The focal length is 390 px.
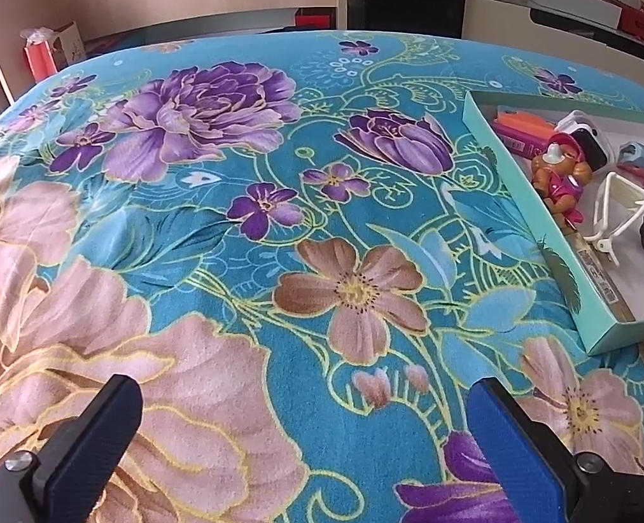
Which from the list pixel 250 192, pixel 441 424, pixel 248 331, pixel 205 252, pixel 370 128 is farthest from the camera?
pixel 370 128

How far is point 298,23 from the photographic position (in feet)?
4.37

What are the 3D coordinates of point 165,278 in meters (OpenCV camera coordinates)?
(-0.085, 0.009, 0.202)

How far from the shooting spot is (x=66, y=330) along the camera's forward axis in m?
0.18

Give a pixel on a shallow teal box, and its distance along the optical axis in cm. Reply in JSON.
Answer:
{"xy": [613, 337], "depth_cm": 15.2}

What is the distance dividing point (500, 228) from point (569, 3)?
59.86 inches

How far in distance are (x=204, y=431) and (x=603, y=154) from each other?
32.0 centimetres

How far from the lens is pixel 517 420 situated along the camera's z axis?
0.08 metres

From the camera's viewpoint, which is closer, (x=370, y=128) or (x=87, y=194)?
(x=87, y=194)

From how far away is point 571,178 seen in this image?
8.44 inches

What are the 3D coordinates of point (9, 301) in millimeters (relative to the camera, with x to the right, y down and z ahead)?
(-199, 25, 190)

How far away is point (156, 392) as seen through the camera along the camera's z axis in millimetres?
160

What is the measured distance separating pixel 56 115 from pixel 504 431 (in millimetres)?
477

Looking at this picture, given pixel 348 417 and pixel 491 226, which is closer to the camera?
pixel 348 417

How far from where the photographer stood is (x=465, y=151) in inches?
11.18

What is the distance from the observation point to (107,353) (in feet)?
0.56

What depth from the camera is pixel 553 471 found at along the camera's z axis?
6.3 centimetres

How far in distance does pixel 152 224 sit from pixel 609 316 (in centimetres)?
26.3

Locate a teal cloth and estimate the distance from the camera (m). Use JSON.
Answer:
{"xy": [199, 210], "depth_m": 0.236}
